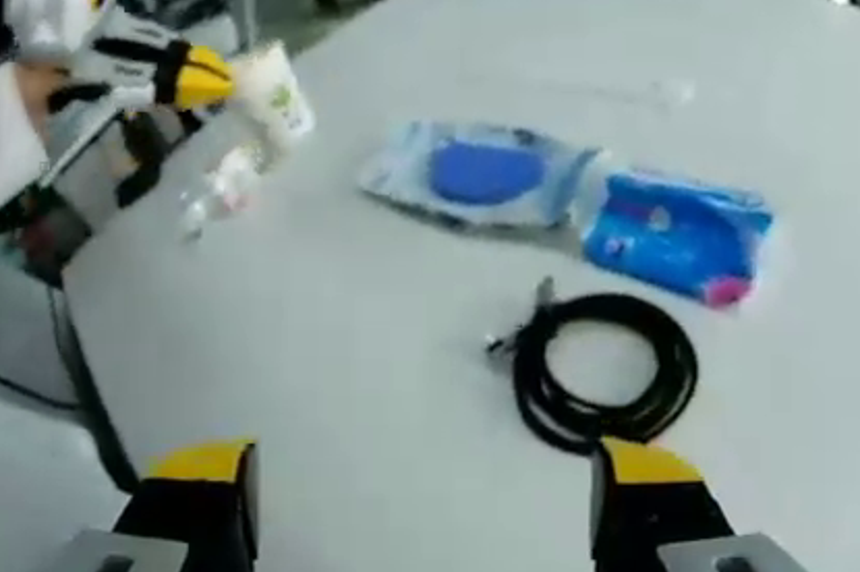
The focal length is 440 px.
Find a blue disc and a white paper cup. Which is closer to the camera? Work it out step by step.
Blue disc: at (469, 173), depth ≈ 37.9 cm
White paper cup: at (268, 94), depth ≈ 32.3 cm
Comparison: 32.3 < 37.9
Closer to the camera: white paper cup
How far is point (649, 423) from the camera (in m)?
0.201
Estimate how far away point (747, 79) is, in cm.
37.2
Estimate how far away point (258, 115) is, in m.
0.332
